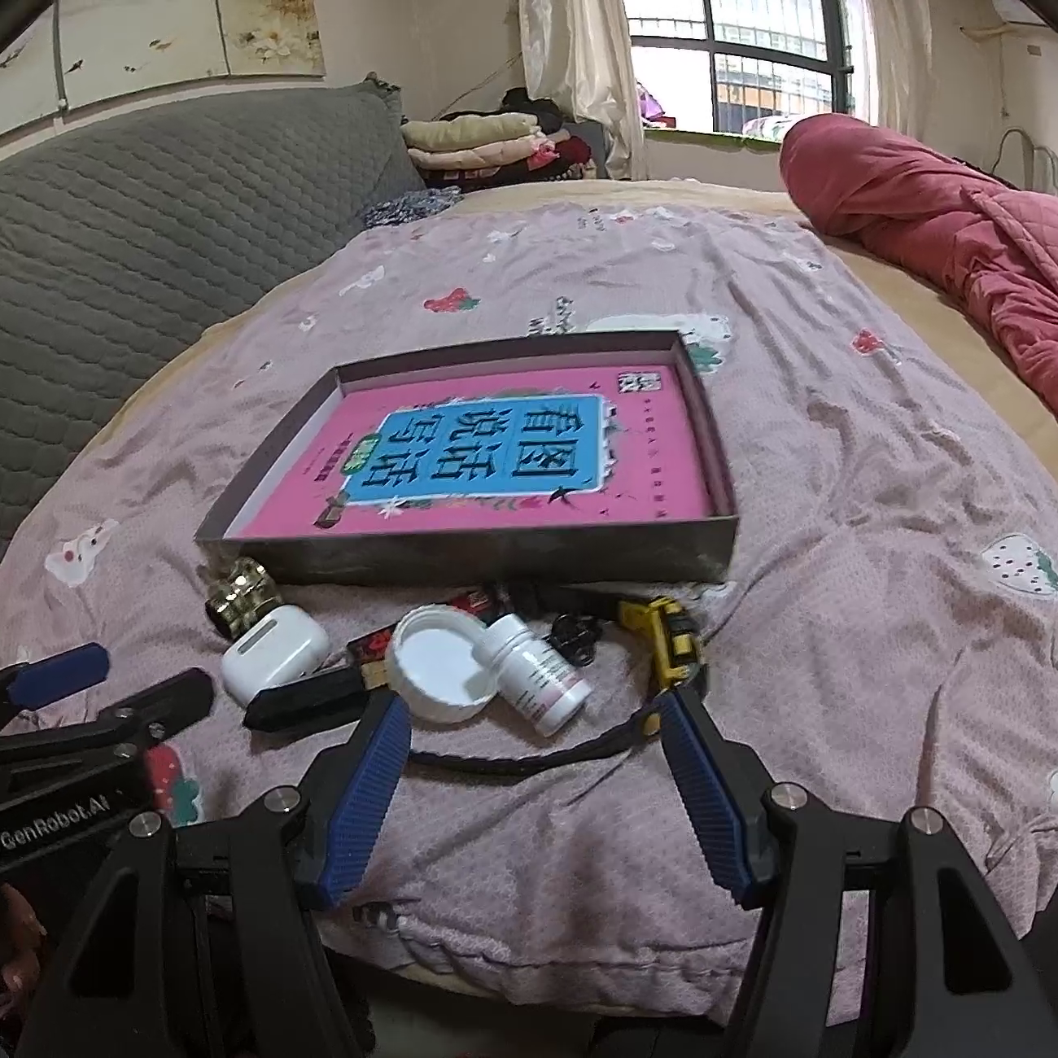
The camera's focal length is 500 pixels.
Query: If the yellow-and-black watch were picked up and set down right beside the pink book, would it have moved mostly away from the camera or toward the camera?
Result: away from the camera
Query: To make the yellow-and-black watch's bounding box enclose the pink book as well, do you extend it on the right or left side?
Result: left
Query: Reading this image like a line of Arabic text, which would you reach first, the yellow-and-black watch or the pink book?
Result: the yellow-and-black watch
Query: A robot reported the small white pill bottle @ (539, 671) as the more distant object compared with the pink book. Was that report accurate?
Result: no
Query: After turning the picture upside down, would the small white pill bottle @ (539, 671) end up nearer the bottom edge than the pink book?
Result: no
